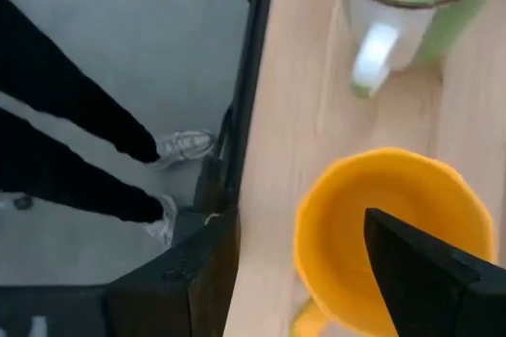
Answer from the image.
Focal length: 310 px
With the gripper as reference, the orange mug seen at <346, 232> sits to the right.
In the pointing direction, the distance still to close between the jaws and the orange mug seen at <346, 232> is 91 mm.
